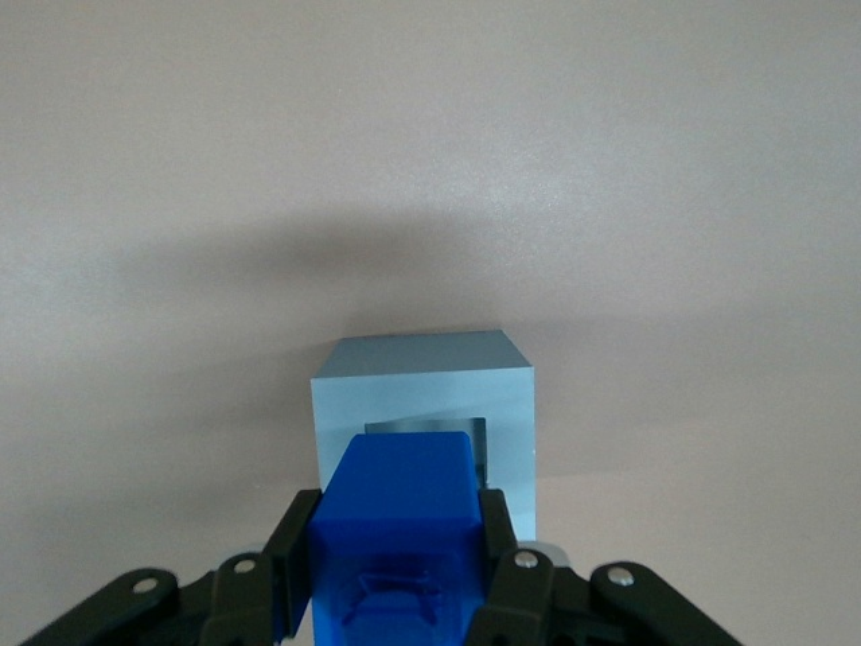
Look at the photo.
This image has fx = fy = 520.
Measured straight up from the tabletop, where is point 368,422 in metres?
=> 0.079 m
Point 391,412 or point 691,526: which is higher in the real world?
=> point 391,412
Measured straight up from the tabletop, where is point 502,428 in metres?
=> 0.079 m
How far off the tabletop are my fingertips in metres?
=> 0.143 m
